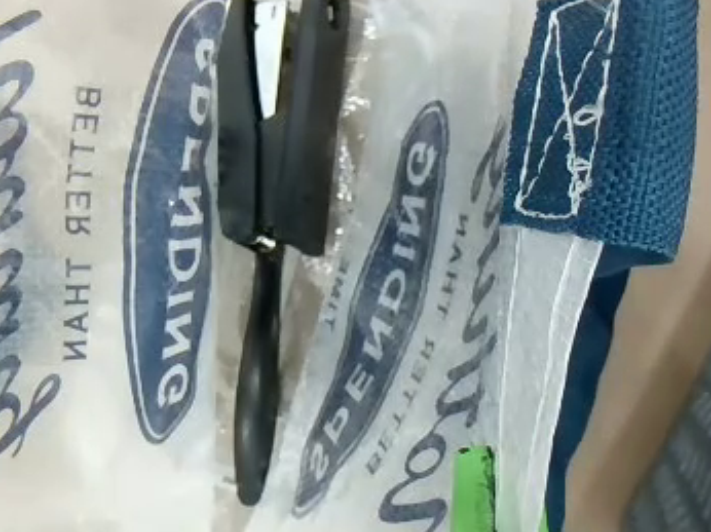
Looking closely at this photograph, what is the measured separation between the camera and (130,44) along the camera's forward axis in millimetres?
235

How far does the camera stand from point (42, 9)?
0.213 m

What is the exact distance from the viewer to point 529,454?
0.116 metres

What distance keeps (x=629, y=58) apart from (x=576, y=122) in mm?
15

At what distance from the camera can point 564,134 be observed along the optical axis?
0.397 feet

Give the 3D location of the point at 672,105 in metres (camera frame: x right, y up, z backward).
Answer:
(0.049, 0.026, -0.107)

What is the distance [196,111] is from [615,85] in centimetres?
16.7

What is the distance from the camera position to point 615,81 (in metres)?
0.109

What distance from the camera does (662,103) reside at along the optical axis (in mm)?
106

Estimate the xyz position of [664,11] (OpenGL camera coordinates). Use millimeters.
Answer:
(47, 40, -104)

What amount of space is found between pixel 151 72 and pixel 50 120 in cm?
3.8

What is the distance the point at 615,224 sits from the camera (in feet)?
0.361

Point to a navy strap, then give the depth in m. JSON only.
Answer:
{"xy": [605, 105], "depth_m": 0.110}

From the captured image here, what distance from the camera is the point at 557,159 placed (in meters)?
0.122
